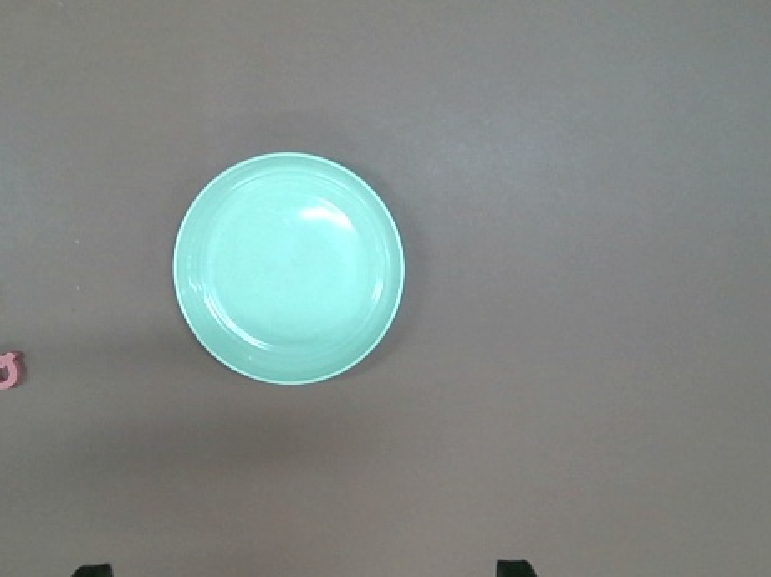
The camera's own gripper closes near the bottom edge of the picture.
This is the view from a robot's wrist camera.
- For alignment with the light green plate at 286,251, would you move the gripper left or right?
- Left
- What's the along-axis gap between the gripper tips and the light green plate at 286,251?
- 17 inches
